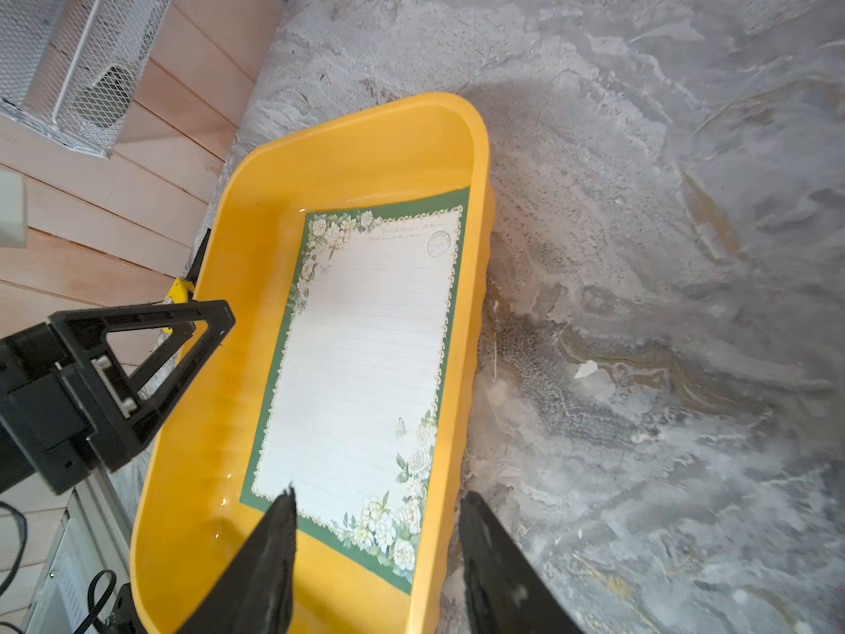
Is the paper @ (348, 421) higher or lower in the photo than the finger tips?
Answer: Higher
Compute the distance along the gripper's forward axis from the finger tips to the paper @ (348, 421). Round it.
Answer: About 6 in
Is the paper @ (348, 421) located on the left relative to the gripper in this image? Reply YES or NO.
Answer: YES
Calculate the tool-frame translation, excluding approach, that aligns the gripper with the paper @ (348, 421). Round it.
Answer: Left 1 in and down 4 in
